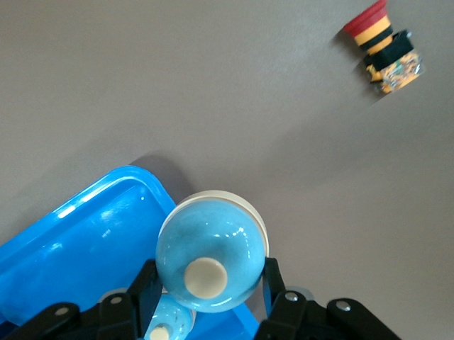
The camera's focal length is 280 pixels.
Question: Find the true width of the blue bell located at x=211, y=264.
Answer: About 5.5 centimetres.

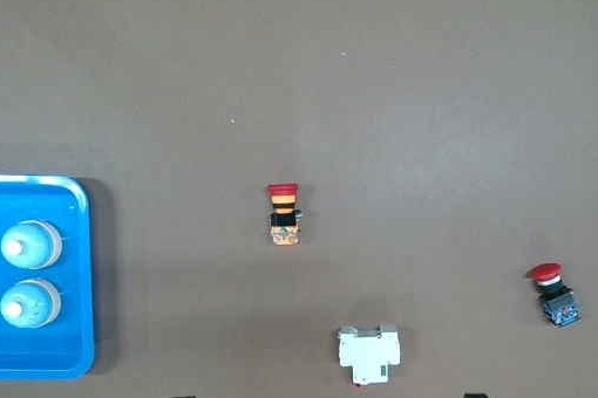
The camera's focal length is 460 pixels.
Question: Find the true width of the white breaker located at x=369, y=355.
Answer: About 7.9 centimetres.

